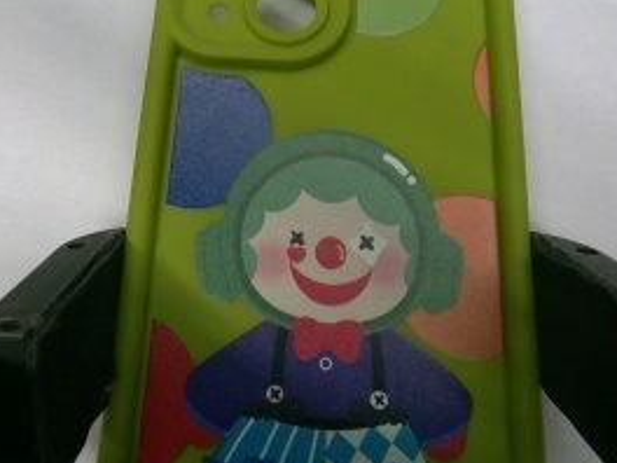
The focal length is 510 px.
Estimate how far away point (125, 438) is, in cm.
7.6
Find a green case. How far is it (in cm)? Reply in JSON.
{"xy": [328, 344], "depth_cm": 7.9}
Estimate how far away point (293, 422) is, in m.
0.076
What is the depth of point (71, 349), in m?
0.067
